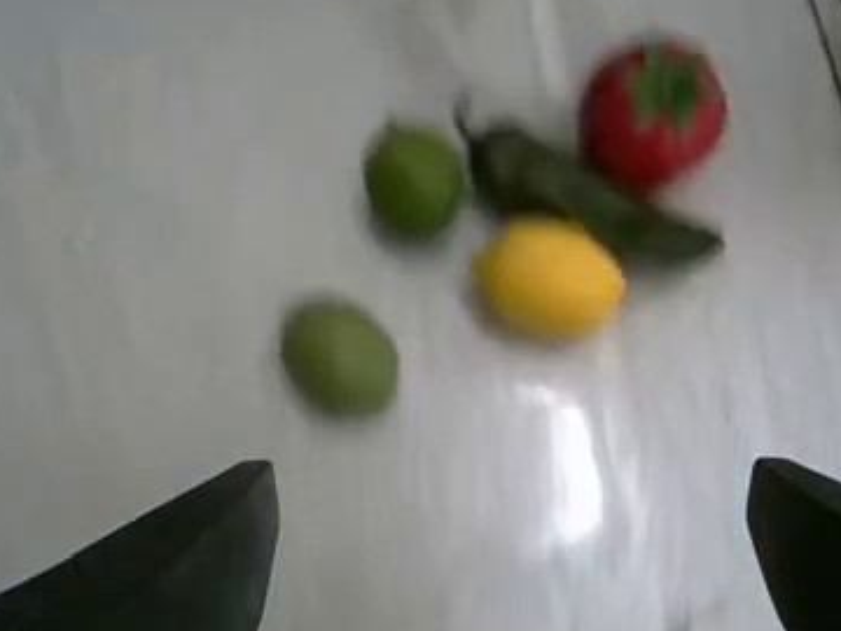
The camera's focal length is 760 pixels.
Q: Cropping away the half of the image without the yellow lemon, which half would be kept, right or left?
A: right
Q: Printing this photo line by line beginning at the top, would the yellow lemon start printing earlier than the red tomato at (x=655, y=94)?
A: no
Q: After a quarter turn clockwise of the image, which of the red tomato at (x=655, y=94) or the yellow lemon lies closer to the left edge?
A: the yellow lemon
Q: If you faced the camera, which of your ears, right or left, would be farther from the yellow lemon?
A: right
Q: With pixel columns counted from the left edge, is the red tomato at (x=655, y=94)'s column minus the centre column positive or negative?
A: positive
